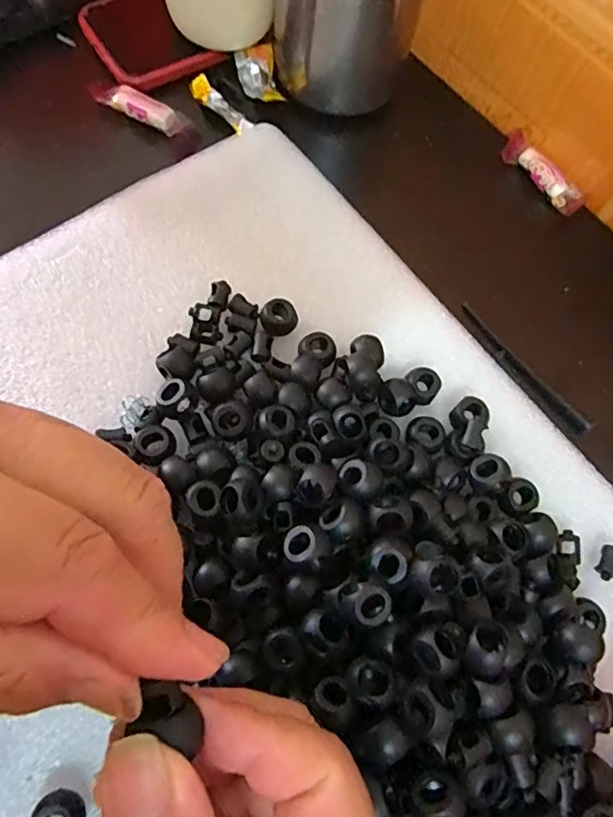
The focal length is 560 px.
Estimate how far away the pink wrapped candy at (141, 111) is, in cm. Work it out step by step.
Opposite edges: (94, 85), (186, 130)
True size: about 5.8 cm
Size in the image = sqrt((186 - 94)^2 + (130 - 85)^2) = 102 px
Depth = focal length * true size / size in the image = 560 * 5.8 / 102 = 31.8 cm
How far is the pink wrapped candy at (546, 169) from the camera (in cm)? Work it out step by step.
Opposite edges: (507, 139), (576, 211)
True size: about 5.9 cm
Size in the image = sqrt((576 - 507)^2 + (211 - 139)^2) = 100 px
Depth = focal length * true size / size in the image = 560 * 5.9 / 100 = 33.0 cm
